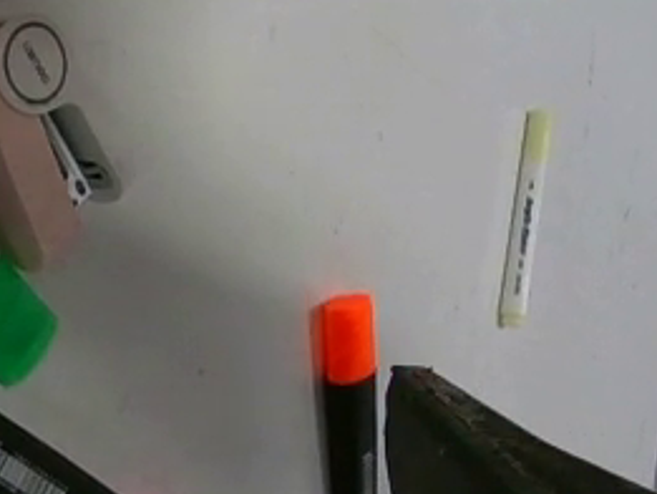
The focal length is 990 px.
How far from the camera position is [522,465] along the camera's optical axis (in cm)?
10.5

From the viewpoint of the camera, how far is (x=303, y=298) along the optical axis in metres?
0.405

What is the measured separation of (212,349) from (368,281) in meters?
0.110

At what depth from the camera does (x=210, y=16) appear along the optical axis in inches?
13.61

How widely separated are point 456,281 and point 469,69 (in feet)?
0.351

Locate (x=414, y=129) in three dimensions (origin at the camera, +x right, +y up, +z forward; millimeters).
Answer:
(38, 54, 475)

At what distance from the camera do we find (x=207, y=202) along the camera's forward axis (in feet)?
1.147

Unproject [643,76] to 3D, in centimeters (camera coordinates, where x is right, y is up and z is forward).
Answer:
(22.2, 12.2, 76.3)

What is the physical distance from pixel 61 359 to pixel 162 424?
55 mm

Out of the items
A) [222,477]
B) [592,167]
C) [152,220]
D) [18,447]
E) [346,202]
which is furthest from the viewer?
[592,167]

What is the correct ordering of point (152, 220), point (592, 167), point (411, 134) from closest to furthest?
1. point (152, 220)
2. point (411, 134)
3. point (592, 167)

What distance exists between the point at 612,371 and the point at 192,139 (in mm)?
491

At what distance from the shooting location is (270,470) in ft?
1.285

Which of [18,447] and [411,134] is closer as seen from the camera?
[18,447]

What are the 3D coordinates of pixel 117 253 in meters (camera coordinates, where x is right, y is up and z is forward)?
(-0.068, -0.002, 0.312)

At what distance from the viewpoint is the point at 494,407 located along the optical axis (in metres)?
0.574

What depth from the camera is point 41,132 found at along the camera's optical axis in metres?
0.252

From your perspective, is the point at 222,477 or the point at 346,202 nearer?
the point at 222,477

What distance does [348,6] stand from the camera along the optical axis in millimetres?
421

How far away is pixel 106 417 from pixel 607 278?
48.8 cm

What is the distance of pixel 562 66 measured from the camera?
630mm

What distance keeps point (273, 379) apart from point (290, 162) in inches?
3.35

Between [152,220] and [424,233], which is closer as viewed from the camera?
[152,220]
